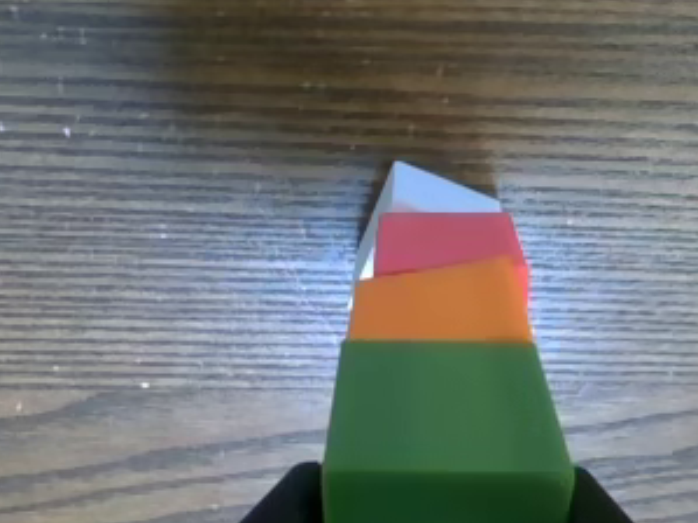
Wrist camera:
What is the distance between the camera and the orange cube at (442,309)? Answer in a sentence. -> Its depth is about 10.9 centimeters.
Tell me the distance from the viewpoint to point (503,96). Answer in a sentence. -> That's 16.3 centimeters.
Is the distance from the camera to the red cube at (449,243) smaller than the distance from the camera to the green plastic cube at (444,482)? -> No
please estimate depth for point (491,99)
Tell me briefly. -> Somewhere near 16.4 centimeters.
